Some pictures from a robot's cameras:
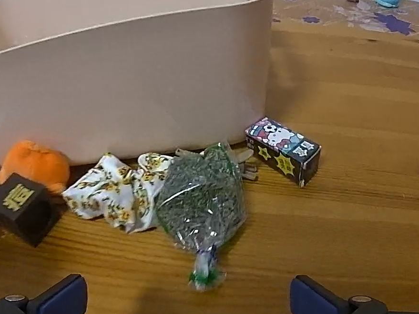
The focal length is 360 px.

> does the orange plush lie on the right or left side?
left
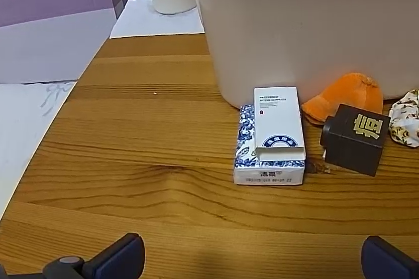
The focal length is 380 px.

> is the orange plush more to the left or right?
right
